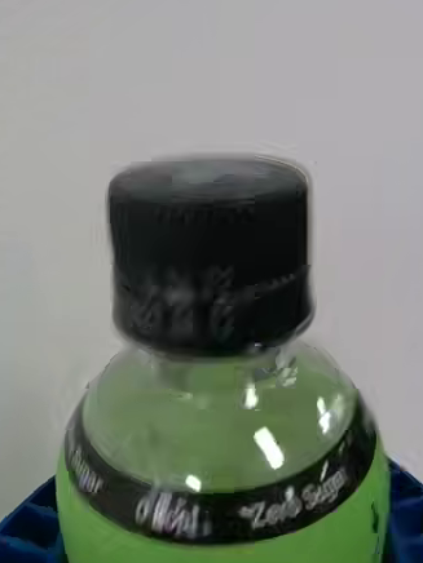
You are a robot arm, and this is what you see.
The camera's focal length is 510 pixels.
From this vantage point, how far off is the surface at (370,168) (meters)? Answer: approximately 0.295 meters
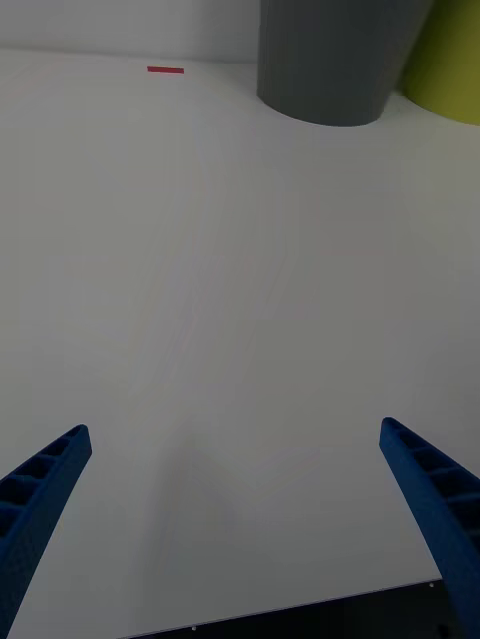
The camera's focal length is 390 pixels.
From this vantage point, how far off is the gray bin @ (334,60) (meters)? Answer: approximately 0.386 meters
